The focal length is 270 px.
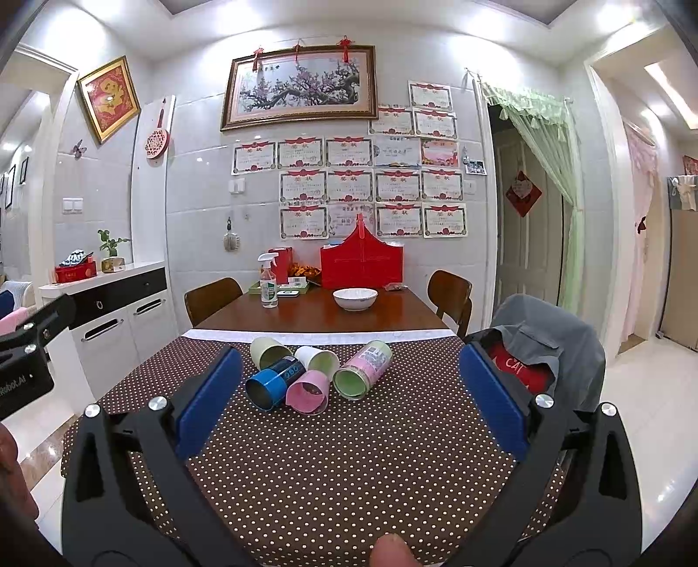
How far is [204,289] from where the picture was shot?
1.090 meters

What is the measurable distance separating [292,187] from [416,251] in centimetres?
81.4

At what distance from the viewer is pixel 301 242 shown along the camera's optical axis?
154.0 centimetres

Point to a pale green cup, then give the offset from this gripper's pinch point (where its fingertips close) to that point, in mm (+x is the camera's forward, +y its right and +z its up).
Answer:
(268, 351), offset (402, -173, -134)

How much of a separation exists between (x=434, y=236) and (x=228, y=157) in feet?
4.457

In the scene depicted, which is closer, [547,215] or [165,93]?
[165,93]

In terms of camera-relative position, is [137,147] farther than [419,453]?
Yes

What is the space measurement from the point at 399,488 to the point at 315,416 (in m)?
0.200

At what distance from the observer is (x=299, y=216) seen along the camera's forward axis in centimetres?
151.8

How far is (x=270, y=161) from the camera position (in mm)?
1466

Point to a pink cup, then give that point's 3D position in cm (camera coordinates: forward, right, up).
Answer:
[307, 391], at (42.3, -7.3, -20.6)

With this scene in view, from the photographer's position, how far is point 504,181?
2206 mm

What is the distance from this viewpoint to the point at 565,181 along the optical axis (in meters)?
1.442

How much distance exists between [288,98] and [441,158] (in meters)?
1.010

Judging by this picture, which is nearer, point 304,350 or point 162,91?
point 304,350

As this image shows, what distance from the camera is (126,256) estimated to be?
4.754ft

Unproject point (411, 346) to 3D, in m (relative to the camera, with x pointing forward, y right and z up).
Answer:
(0.684, 0.162, -0.201)

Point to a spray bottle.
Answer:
(268,281)

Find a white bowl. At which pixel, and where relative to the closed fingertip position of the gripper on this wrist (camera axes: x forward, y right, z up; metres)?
(354, 299), offset (0.837, 0.015, -0.068)

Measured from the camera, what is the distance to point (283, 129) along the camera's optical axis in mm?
1434

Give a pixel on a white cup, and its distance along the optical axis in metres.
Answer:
(318, 358), 0.511 metres

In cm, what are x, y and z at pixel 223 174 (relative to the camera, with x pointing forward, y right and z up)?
(147.2, -79.2, 59.8)

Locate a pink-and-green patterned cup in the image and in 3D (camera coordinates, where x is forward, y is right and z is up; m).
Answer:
(361, 370), at (0.456, 0.020, -0.178)
